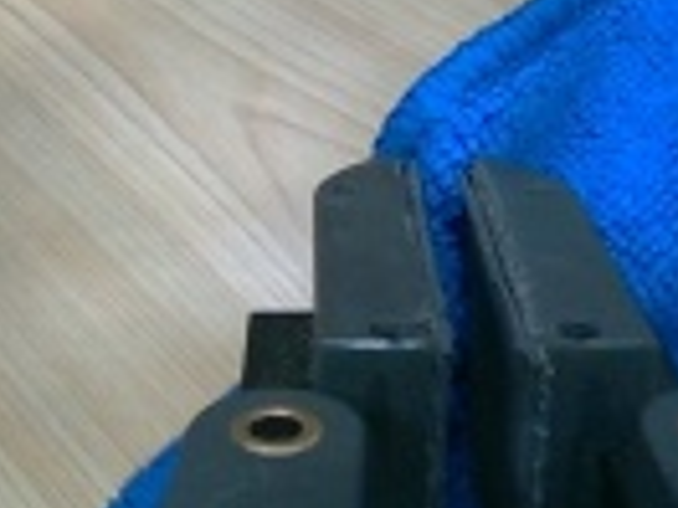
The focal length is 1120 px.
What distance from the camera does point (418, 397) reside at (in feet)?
0.257

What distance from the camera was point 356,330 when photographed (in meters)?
0.078

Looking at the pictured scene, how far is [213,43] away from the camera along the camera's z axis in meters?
0.237

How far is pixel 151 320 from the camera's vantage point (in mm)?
200

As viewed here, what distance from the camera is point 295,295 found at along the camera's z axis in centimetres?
19.9

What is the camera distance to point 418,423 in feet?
0.258

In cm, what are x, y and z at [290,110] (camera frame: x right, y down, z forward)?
(-1.0, -2.9, 22.4)

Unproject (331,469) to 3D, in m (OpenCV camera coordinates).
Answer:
(0.000, 0.013, 0.067)

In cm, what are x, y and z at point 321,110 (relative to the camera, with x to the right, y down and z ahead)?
(-0.4, -2.9, 22.3)

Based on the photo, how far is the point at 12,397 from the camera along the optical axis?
19.6 cm

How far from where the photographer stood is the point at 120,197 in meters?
0.217

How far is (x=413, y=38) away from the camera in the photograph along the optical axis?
230 mm
